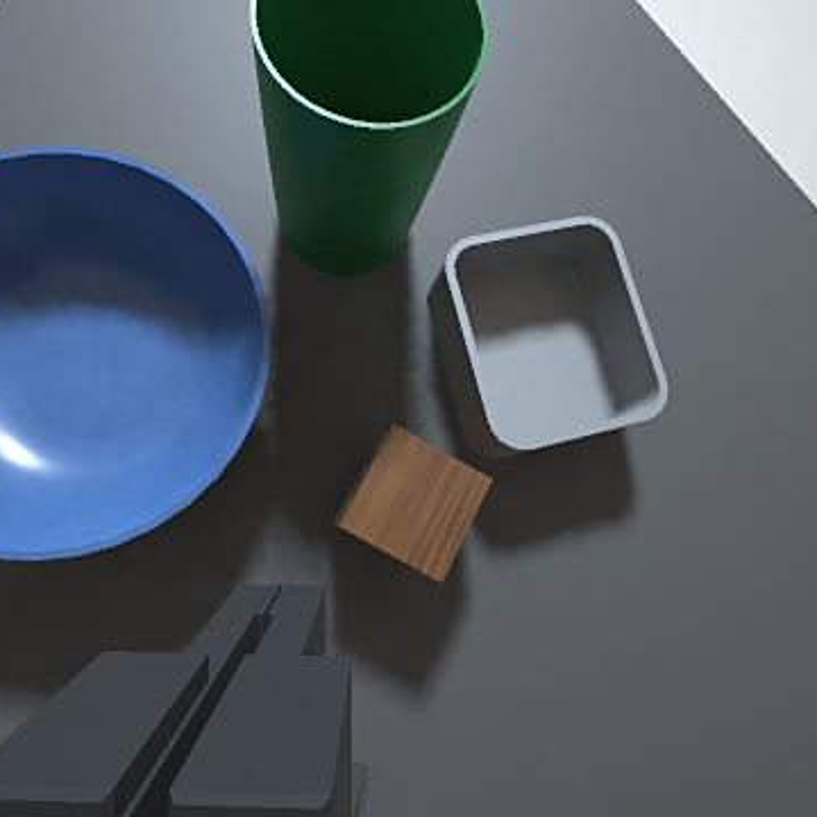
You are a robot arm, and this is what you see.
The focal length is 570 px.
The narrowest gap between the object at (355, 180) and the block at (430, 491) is 0.082 metres.
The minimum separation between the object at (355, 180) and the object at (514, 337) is 0.022 metres.
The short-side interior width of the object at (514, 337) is 0.078 metres.
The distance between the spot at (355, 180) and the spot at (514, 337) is 0.127 metres.
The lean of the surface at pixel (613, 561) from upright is 90°.
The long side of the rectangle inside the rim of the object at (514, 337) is 0.091 metres.
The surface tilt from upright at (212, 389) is 51°.
